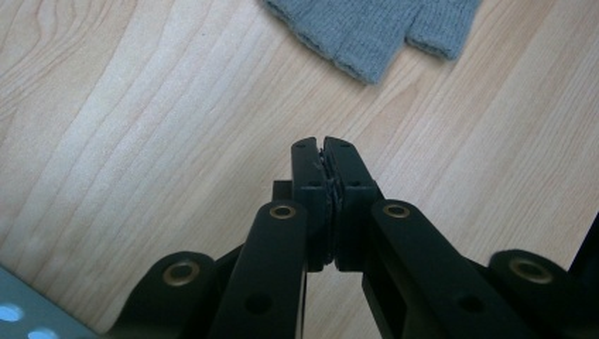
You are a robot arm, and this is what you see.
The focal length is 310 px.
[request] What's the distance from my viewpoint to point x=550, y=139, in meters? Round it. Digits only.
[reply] 0.17
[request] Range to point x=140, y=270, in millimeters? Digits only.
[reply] 133
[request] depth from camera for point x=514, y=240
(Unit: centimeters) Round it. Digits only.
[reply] 16
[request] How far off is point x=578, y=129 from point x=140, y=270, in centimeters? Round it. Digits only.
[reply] 24
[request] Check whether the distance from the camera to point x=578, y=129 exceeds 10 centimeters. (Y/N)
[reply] Y
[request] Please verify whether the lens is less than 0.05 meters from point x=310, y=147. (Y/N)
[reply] N
